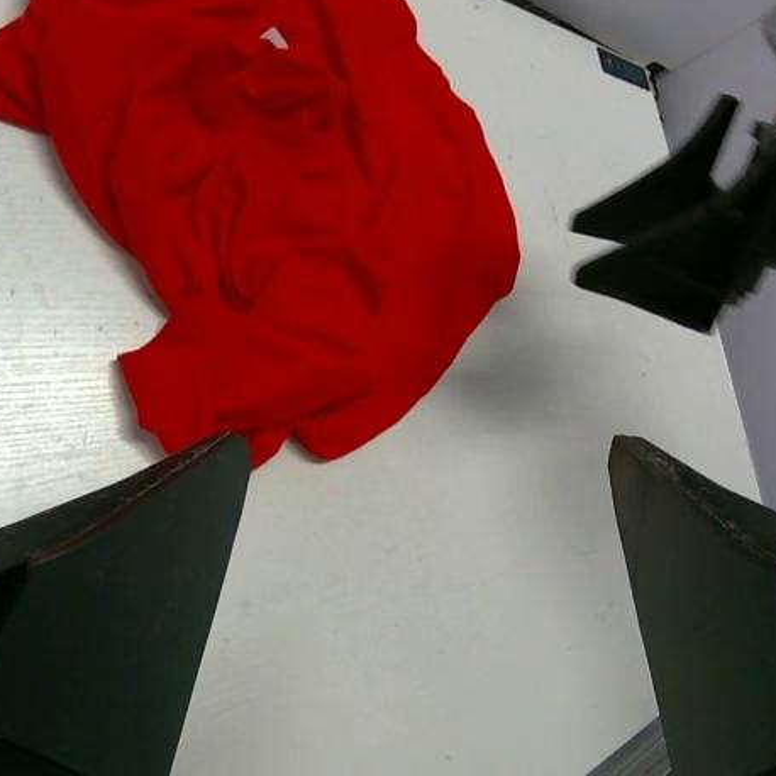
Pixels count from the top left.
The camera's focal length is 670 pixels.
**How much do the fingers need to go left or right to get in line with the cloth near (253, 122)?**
4.8 inches to the left

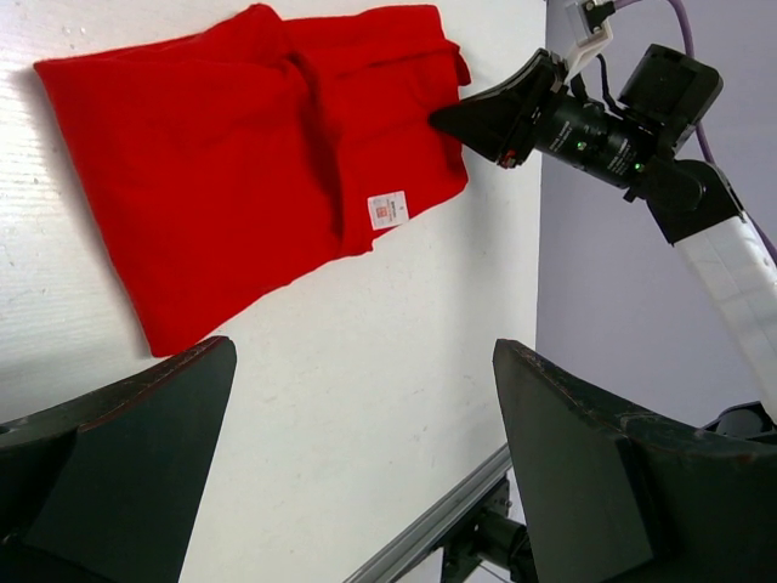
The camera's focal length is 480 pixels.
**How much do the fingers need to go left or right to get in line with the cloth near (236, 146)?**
3.0 inches to the left

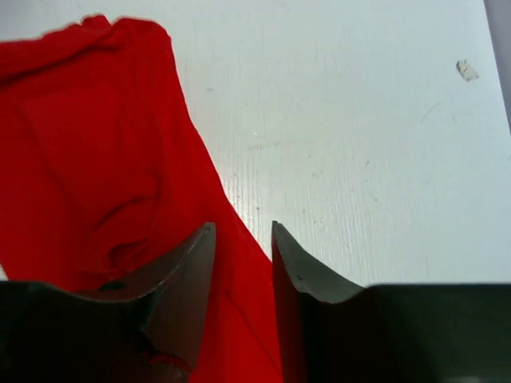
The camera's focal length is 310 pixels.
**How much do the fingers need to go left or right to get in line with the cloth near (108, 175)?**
3.7 inches to the left

